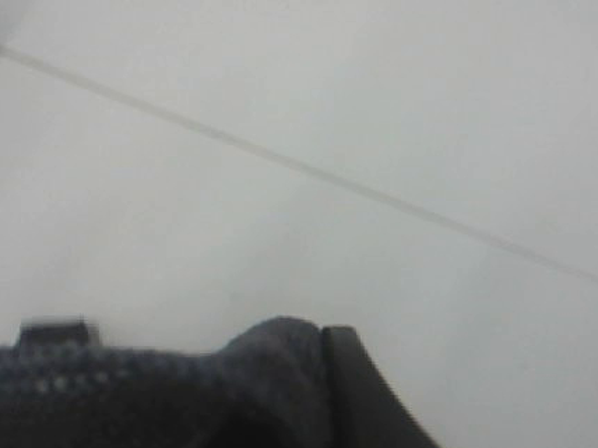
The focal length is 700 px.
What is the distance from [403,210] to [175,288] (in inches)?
7.70

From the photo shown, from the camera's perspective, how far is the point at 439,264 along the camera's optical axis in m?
0.558

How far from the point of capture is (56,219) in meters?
0.590

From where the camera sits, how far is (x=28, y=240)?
0.584 m

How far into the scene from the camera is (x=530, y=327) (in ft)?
1.756

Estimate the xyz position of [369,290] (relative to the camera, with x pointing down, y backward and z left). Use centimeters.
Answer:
(5.3, -55.2, -5.6)

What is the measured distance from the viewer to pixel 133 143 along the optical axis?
61.5cm

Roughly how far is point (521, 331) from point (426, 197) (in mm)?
130

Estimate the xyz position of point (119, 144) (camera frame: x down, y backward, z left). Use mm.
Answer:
(-70, -615, 157)

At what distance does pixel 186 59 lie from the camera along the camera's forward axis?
647 millimetres

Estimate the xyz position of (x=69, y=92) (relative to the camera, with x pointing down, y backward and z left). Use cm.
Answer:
(-12.0, -63.9, 20.9)

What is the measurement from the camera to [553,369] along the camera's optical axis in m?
0.523

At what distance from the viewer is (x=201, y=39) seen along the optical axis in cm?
65.5

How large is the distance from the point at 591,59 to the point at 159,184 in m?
0.400

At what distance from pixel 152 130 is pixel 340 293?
0.223m

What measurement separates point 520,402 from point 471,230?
0.449 feet

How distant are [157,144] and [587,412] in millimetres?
404

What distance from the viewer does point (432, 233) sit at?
0.568 metres
